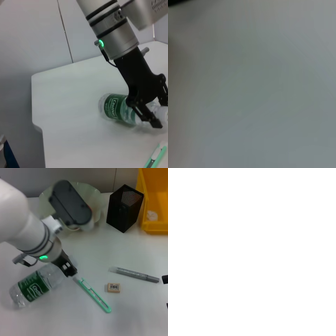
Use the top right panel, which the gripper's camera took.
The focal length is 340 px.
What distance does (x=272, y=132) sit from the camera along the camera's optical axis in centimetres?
26.2

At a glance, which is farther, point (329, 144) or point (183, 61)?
point (183, 61)

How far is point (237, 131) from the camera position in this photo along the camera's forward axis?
26.5cm

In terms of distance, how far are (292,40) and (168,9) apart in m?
0.12

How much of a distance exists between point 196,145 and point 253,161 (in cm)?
4.6

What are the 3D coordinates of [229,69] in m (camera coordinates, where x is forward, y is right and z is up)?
(0.286, -0.019, 0.012)

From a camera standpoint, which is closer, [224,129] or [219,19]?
[224,129]

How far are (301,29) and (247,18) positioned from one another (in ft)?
0.16

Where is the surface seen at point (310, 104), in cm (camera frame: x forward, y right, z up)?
(26.6, 4.5, -1.6)

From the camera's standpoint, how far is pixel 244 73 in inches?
11.15

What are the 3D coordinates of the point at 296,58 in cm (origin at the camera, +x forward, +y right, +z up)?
(28.3, 3.6, 2.1)

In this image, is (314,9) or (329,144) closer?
(329,144)

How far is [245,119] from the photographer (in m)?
0.27

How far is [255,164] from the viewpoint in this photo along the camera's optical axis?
254 millimetres

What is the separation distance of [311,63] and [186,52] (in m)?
0.11

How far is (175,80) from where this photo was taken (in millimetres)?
288

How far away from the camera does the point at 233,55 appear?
0.954 feet

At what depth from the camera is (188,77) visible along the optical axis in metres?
0.29

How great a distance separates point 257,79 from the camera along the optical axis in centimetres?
28.0

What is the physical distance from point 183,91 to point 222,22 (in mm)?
71
